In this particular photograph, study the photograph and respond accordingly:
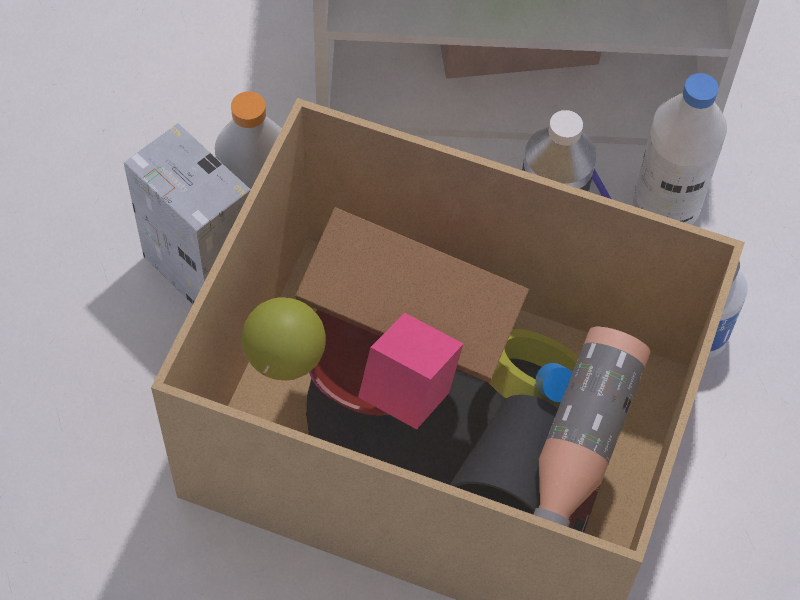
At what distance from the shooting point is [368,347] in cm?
144.7

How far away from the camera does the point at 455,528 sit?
1316mm

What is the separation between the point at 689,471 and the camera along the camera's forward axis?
4.977 feet

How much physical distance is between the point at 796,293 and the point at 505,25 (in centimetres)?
38.3

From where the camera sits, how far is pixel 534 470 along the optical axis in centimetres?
138.5

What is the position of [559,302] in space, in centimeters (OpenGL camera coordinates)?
(14.9, -0.2, -155.5)

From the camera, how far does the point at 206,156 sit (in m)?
1.477

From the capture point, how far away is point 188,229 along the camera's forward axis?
1.453 m

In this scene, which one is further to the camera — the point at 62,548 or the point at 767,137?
the point at 767,137

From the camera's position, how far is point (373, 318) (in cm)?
137.8

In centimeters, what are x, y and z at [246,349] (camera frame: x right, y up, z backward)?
(-12.4, -4.0, -135.2)

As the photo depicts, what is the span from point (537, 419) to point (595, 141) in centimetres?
38.8

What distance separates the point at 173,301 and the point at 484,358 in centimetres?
36.3

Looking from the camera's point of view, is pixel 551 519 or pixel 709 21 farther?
pixel 709 21

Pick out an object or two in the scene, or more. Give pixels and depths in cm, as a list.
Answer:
- bottle [589, 421]: 135.6 cm
- cylinder [553, 381]: 141.7 cm

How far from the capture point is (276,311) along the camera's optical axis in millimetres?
1342

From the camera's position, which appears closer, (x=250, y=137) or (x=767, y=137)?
(x=250, y=137)

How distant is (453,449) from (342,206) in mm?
248
